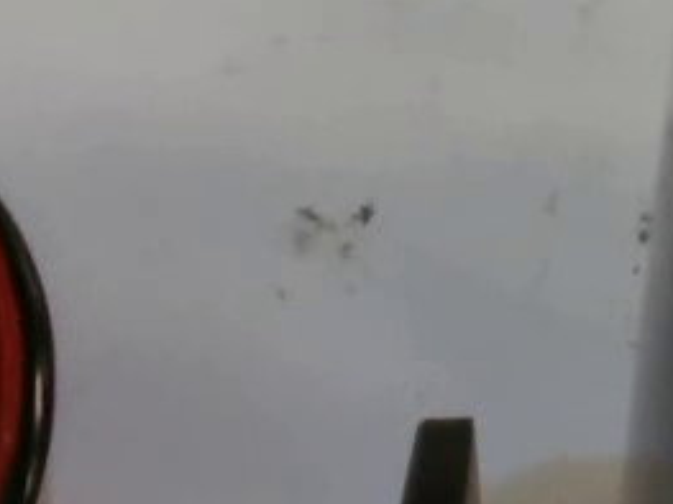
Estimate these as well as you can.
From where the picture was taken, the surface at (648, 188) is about 33.0cm away.
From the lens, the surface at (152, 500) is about 30.3cm away.
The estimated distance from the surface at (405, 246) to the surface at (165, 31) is 8.5cm.
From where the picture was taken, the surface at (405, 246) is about 32.9cm away.
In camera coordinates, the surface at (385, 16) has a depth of 36.6cm.
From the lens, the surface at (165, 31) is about 37.0cm away.
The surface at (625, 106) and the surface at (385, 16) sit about 6.2cm from each other.
